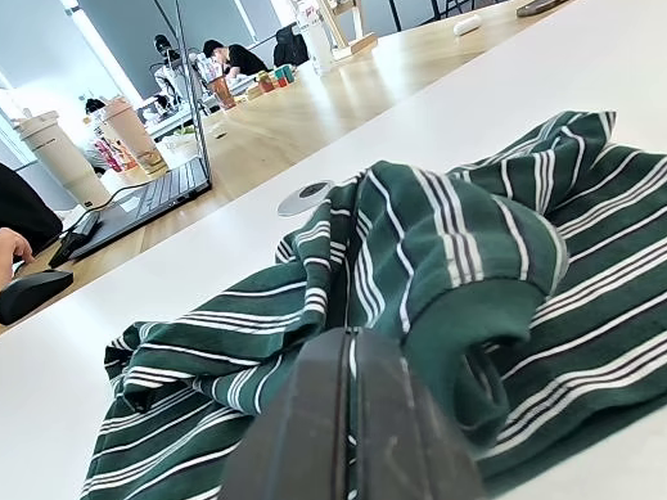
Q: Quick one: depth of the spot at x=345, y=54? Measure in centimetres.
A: ~122.1 centimetres.
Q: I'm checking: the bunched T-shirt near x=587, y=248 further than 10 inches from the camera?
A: No.
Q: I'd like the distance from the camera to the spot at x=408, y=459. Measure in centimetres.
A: ~5.6 centimetres.
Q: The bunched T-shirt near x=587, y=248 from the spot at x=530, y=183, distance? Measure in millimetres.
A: ~38 millimetres.
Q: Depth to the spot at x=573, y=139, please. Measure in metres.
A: ~0.190 metres.
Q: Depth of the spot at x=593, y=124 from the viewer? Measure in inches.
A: ~7.8 inches.
